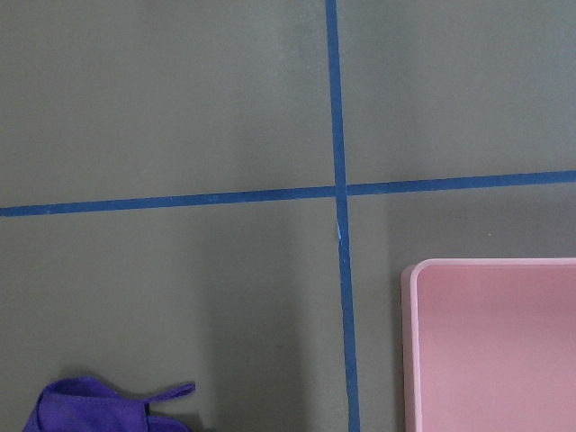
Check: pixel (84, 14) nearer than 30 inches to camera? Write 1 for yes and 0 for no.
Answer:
1
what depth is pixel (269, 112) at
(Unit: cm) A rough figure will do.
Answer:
Looks like 40 centimetres.
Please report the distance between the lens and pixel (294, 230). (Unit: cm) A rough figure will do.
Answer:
Approximately 39 centimetres.
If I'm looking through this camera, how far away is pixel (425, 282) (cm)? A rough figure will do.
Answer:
Roughly 37 centimetres from the viewpoint.
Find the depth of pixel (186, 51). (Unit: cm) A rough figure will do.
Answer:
Approximately 41 centimetres.
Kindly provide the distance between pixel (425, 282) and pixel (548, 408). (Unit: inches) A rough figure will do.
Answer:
They're about 6 inches apart.
